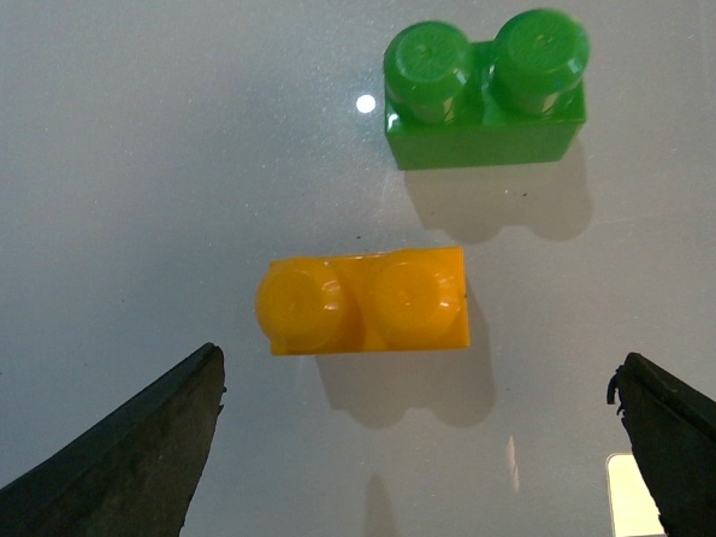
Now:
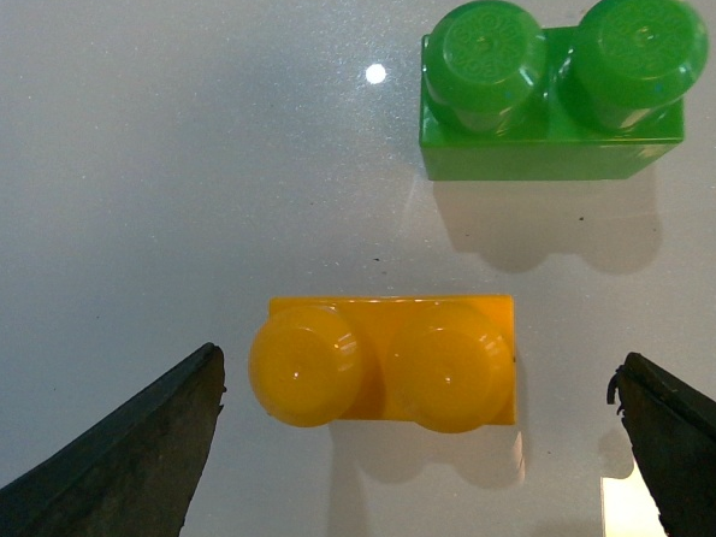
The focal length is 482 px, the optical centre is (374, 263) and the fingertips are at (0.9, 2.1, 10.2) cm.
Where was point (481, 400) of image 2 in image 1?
[434, 315]
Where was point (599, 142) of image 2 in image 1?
[524, 125]
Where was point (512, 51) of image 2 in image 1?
[445, 57]
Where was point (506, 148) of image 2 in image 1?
[453, 133]
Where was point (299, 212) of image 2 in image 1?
[294, 202]
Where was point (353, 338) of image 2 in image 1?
[337, 283]
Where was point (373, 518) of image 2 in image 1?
[366, 460]
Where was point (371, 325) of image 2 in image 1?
[352, 276]
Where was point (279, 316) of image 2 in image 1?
[278, 266]
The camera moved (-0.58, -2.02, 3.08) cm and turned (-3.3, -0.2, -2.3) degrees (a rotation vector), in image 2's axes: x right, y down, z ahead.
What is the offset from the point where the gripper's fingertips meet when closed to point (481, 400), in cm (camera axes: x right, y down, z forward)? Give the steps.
In image 1: (434, 315)
Lens distortion: small
Corrected for the turn = (434, 315) rotated by (3.3, 0.2, 2.3) degrees = (434, 289)
Parallax in y = 289 − 400 = -111 px
Pixels from centre = 289 − 263 = 26 px
Depth = (focal length × move down − pixels from centre × move ahead) ÷ parallax = (482 × (-2.02) − 26 × 3.08) ÷ (-111) = (-973.64 − 80.08) ÷ (-111) = -1053.72 ÷ (-111) = 9.5 cm
Right of the camera = (x − centre x) × depth ÷ focal length = (481 − 374) × 9.5 ÷ 482 = 2.1 cm
Down from the camera = (y − centre y) × depth ÷ focal length = (400 − 263) × 9.5 ÷ 482 = 2.7 cm
Offset = (right, down, depth) − fingertips = (2.1, 2.7, 9.5) − (0.9, 2.1, 10.2) = (1.2, 0.6, -0.7) cm
Would the fingertips close on that exact spot? yes
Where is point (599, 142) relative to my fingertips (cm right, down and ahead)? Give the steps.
In image 1: (524, 125)
Lens distortion: small
Corrected for the turn = (524, 125) rotated by (3.3, 0.2, 2.3) degrees = (535, 101)
Parallax in x = 535 − 599 = -64 px
Pixels from centre = 535 − 374 = 161 px
Depth = (focal length × move right − pixels from centre × move ahead) ÷ parallax = (482 × (-0.58) − 161 × 3.08) ÷ (-64) = (-279.56 − 495.88) ÷ (-64) = -775.44 ÷ (-64) = 12.1 cm
Right of the camera = (x − centre x) × depth ÷ focal length = (599 − 374) × 12.1 ÷ 482 = 5.6 cm
Down from the camera = (y − centre y) × depth ÷ focal length = (142 − 263) × 12.1 ÷ 482 = -3.0 cm
Offset = (right, down, depth) − fingertips = (5.6, -3.0, 12.1) − (0.9, 2.1, 10.2) = (4.7, -5.1, 1.9) cm
Would the fingertips close on that exact spot? no
